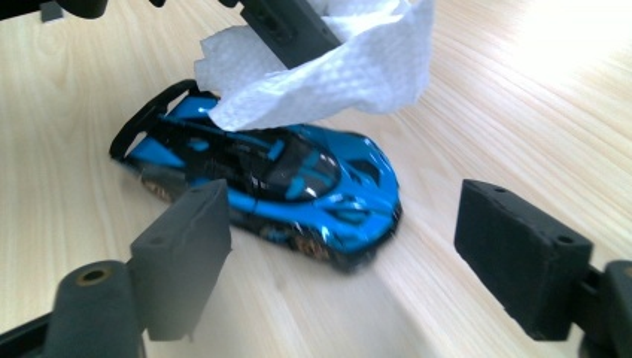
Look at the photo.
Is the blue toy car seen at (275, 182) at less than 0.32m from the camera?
yes
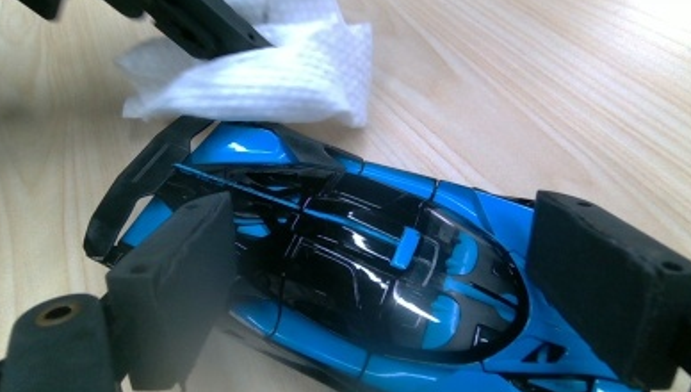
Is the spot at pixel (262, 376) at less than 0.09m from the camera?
no
